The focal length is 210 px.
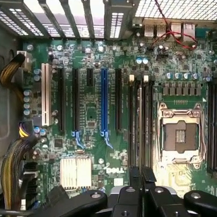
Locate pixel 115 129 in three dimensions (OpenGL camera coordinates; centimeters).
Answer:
(1.1, -3.0, -30.7)

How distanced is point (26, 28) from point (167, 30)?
19.1cm

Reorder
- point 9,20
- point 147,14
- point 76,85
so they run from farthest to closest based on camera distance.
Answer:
point 76,85 > point 147,14 > point 9,20

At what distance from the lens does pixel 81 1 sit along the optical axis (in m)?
0.203

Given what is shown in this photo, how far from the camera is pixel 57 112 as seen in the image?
31.0cm

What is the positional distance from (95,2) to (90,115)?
15.8 centimetres

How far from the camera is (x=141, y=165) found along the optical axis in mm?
315

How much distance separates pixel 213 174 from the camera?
307 millimetres

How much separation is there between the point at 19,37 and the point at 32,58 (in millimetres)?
33

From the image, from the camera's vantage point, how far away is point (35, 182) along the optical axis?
1.009ft

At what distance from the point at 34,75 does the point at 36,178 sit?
0.487ft

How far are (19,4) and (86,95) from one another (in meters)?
0.145

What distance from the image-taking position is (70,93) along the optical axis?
0.314 metres

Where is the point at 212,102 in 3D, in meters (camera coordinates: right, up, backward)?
(0.161, 0.010, -0.316)

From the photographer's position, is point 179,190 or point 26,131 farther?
point 179,190

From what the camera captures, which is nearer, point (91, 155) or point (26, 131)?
point (26, 131)

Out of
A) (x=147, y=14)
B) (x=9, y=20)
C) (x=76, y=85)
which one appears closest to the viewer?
(x=9, y=20)

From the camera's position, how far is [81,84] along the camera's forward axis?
31.4 centimetres

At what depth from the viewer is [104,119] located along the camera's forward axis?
307 mm

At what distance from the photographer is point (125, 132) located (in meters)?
0.317

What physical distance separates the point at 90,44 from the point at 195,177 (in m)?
0.260

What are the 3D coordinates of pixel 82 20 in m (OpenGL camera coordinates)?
(-0.029, 0.101, -0.247)
